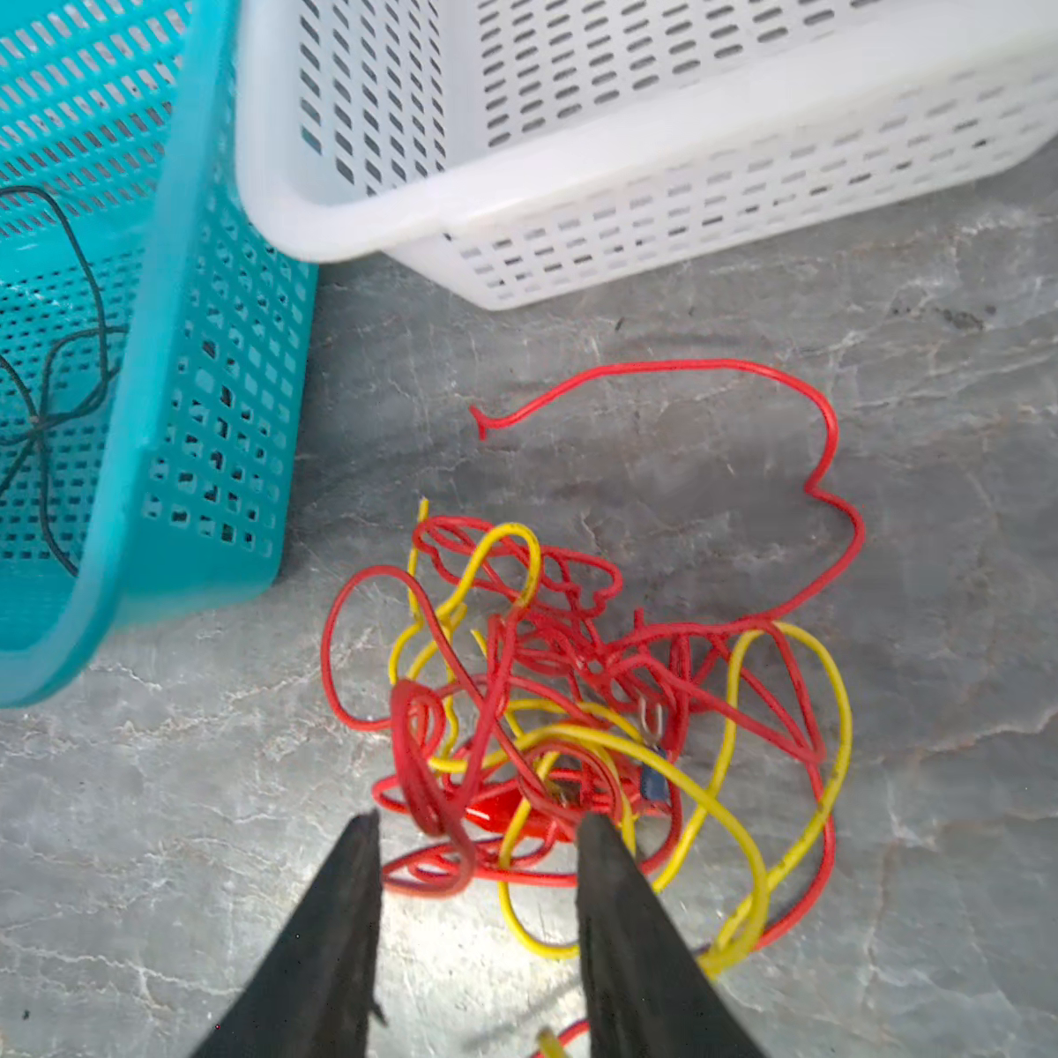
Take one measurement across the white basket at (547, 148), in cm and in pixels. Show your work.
Actual span: about 23.4 cm
Edges: (237, 154), (1030, 154)
Span in pixels = 1030 - 237 = 793 px
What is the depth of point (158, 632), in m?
0.277
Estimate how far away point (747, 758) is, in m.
0.185
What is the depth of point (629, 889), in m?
0.070
